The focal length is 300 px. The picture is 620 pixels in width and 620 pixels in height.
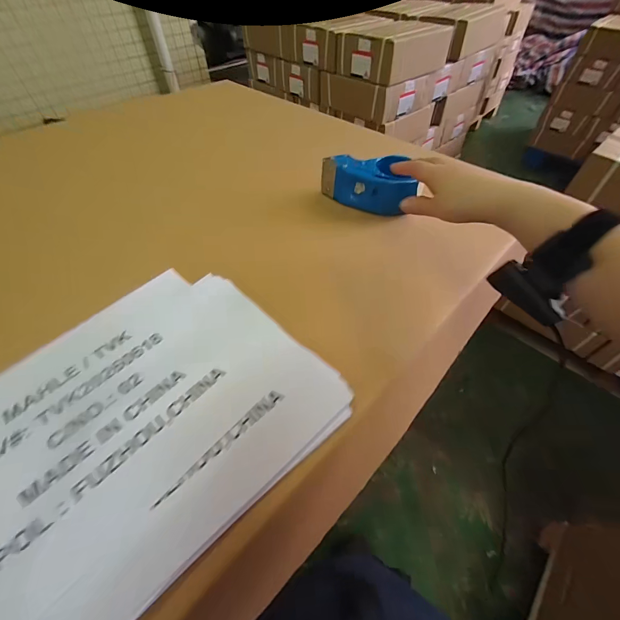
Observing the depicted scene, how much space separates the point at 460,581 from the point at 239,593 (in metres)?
1.15

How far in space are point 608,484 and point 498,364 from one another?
54.4cm

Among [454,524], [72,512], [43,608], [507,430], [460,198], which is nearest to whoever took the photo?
[43,608]

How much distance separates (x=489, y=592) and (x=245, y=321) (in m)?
1.32

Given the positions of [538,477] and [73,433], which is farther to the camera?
[538,477]

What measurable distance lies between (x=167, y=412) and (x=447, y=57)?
200.0 cm

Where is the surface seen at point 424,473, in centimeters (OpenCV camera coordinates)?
(43.7, 62.7, 116.4)

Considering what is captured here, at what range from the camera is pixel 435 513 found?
1.11 meters

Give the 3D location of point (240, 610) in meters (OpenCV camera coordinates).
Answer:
(-0.059, 0.255, 0.258)

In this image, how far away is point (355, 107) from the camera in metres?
1.52

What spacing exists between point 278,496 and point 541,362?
149.6cm

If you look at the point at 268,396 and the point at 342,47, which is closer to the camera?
the point at 268,396

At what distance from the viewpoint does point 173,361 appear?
0.31m

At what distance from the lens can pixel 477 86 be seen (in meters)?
1.77

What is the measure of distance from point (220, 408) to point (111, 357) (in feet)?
0.43

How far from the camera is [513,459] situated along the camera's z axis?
1255 mm

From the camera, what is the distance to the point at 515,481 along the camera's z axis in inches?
48.16

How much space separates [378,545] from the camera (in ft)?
3.58

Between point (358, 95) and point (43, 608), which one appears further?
point (358, 95)

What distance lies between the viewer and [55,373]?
11.86 inches

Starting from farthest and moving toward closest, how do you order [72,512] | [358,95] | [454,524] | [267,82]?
[267,82] → [358,95] → [454,524] → [72,512]

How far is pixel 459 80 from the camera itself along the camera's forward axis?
5.403 ft

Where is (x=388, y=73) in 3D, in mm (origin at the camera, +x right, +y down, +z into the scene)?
(341, -1026, 1318)
